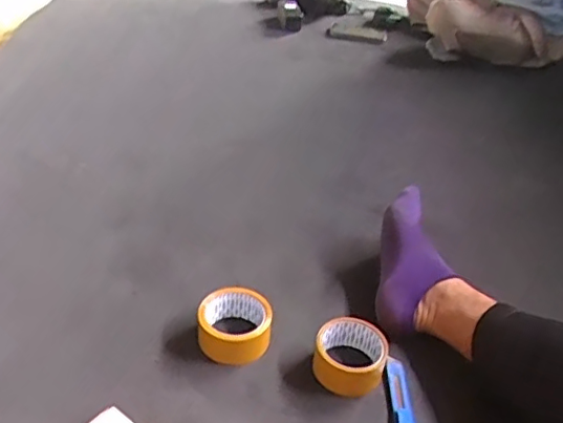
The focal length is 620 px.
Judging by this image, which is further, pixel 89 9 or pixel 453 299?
pixel 89 9

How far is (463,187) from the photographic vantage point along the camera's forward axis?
1220 mm

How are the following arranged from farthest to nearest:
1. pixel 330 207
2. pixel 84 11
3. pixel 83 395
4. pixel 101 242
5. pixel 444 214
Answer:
pixel 84 11
pixel 444 214
pixel 330 207
pixel 101 242
pixel 83 395

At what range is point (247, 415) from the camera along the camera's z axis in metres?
0.698

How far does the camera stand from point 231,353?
2.486 ft

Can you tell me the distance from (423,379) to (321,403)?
4.88 inches

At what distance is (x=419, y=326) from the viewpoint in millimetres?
788

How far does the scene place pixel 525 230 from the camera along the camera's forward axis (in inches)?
53.43

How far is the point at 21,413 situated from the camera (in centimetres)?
68.8

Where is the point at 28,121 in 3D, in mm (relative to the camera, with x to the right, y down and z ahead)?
(-489, -175, 1190)

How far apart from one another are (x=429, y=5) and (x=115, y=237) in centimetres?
124.5

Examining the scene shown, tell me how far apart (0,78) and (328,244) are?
32.42 inches

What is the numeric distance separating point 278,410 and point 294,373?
69mm

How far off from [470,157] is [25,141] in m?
0.821

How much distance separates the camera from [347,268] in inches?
35.60

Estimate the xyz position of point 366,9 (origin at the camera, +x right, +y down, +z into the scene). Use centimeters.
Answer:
(23.6, -56.0, 171.2)

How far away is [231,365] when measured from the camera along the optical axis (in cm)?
76.4

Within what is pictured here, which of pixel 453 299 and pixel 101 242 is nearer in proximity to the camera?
pixel 453 299

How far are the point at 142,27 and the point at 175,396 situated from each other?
1.238 m

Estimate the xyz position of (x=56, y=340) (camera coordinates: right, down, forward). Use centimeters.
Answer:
(-28.0, 16.0, 76.4)

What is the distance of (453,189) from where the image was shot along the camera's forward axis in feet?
4.023

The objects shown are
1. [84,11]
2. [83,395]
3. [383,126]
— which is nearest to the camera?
[83,395]

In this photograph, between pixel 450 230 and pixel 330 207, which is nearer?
pixel 330 207
